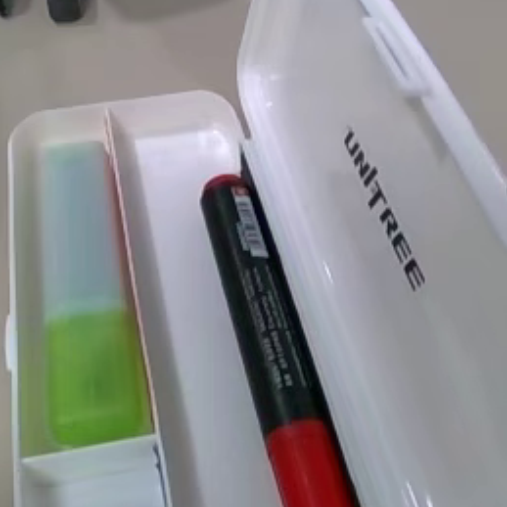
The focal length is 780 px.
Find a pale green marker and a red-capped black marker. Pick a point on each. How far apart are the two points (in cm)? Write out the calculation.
Pale green marker: pixel (94, 368), depth ≈ 21.7 cm
Red-capped black marker: pixel (304, 455), depth ≈ 19.7 cm
Gap in the image plane ≈ 5.8 cm
Depth gap = 21.7 − 19.7 = 2.0 cm
Total distance = √(gap in the image plane² + depth gap²) = √(5.8² + 2.0²) = 6.1 cm
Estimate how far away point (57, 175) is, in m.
0.281
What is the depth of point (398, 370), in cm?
19.3
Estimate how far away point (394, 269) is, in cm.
19.2
